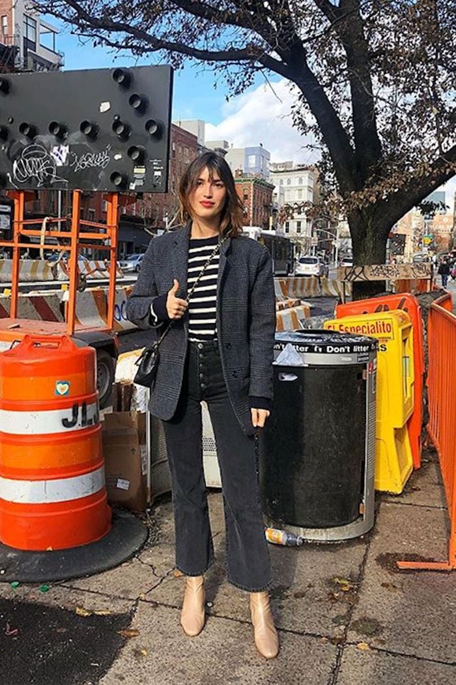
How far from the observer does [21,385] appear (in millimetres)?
3377

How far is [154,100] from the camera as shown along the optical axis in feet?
16.7

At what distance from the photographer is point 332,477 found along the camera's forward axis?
3.69m

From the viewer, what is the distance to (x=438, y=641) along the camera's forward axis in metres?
2.80

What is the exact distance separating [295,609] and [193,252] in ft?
5.63

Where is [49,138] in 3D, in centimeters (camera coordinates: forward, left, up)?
(549, 150, 171)

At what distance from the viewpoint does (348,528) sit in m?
3.78

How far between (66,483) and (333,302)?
20352mm

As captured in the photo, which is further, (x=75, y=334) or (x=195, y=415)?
(x=75, y=334)

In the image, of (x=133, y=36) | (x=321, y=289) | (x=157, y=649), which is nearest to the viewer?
(x=157, y=649)

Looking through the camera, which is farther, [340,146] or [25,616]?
[340,146]

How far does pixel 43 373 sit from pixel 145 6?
5536 mm

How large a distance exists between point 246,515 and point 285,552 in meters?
0.94

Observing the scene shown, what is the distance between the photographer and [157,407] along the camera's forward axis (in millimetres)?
2795

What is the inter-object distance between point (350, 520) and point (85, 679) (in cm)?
180

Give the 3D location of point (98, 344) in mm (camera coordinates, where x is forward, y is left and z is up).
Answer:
(6766, 1336, -24)

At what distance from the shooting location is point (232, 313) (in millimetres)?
2727

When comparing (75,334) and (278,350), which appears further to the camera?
(75,334)

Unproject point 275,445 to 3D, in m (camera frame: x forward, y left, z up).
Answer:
(3.75, -0.27, -0.59)

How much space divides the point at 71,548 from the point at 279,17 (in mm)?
5875

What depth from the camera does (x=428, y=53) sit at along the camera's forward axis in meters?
6.84

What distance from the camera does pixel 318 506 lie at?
3.71 meters

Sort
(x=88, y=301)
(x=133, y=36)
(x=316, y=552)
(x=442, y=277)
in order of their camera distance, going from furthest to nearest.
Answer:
(x=442, y=277), (x=88, y=301), (x=133, y=36), (x=316, y=552)
